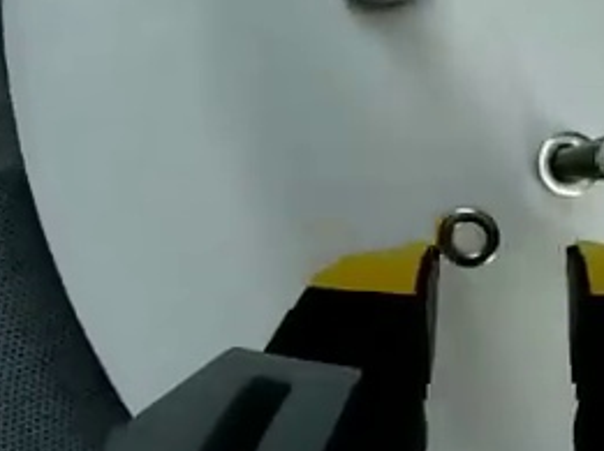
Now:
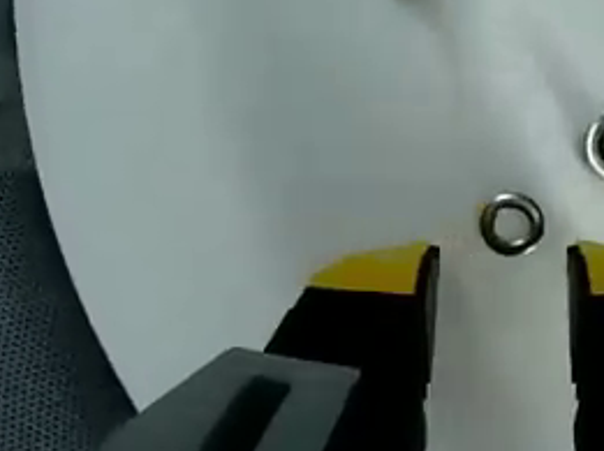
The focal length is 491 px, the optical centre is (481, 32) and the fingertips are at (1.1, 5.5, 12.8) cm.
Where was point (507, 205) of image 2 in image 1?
[464, 219]
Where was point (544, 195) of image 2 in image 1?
[504, 209]
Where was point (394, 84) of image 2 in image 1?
[359, 103]
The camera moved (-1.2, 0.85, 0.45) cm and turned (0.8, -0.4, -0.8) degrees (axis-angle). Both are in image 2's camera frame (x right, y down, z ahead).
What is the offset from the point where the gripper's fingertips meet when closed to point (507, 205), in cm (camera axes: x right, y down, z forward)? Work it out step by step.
In image 1: (464, 219)
Lens distortion: small
Corrected for the turn = (464, 219) rotated by (-0.8, 0.4, 0.8) degrees = (465, 227)
Shift in x = 465 - 507 = -42 px
Pixels from centre = 465 - 481 = -16 px
Depth = (focal length * move right - pixels from centre * move ahead) / shift = (491 * (-1.2) - (-16) * 0.45) / (-42) = (-589.2 - (-7.2)) / (-42) = -582 / (-42) = 13.9 cm
Right of the camera ≈ 0.8 cm
Down from the camera ≈ 5.2 cm
Offset = (right, down, depth) - fingertips = (0.8, 5.2, 13.9) - (1.1, 5.5, 12.8) = (-0.3, -0.3, 1.1) cm
Between the fingers? maybe
